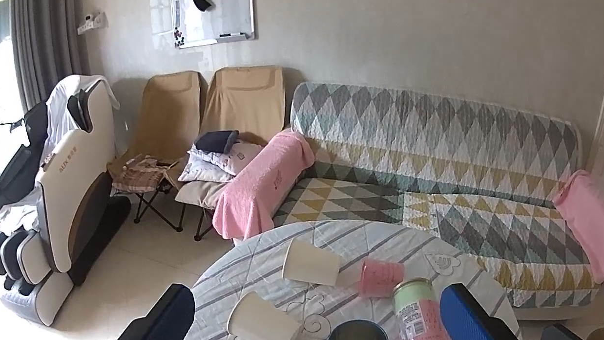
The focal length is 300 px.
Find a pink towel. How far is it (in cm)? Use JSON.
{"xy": [259, 181], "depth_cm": 110.1}
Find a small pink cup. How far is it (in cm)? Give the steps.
Pixel: (381, 279)
Edges: (378, 297), (383, 260)
Size in the image = √((383 − 378)² + (297 − 260)²) = 37 px
Actual size ≈ 5.9 cm
Distance = focal length × actual size / size in the image = 300 × 5.9 / 37 = 47.8 cm
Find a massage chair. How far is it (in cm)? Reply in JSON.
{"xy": [63, 191], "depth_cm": 114.5}
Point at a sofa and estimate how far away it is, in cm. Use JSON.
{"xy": [434, 152], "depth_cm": 135.1}
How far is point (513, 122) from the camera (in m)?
1.231
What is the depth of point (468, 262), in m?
0.522
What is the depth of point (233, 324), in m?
0.373
